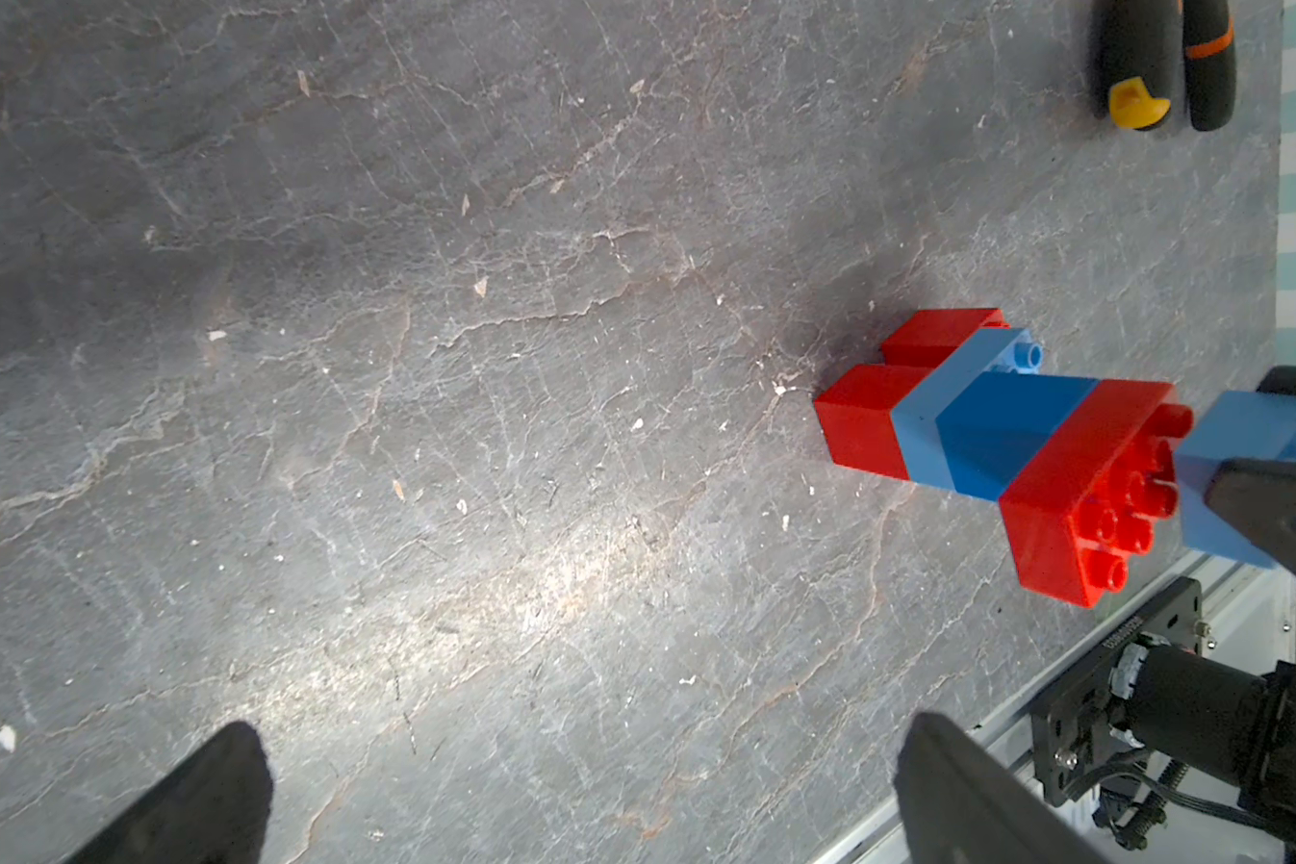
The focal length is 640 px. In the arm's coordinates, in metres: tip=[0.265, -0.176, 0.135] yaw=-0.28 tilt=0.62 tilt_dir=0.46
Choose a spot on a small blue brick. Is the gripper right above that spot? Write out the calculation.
Small blue brick: pixel (1254, 425)
Where the gripper would land: (393, 547)
Gap right in the picture ≈ 0.198 m
Gap up in the picture ≈ 0.038 m
Picture right, in the arm's axes = (cos(yaw), sin(yaw)) = (cos(-0.28), sin(-0.28)) = (0.961, -0.276)
Picture up, in the arm's axes = (-sin(yaw), cos(yaw)) = (0.276, 0.961)
Move = gap right × picture right + gap up × picture up = 0.198 × (0.961, -0.276) + 0.038 × (0.276, 0.961) = (0.201, -0.018) m
Goal = tip + move = (0.265, -0.176) + (0.201, -0.018) = (0.466, -0.194) m
Distance to move = √(0.201² + (-0.018)²) = 0.202 m
Lined up (within 0.02 m)? 0.202 ≥ 0.02, so no
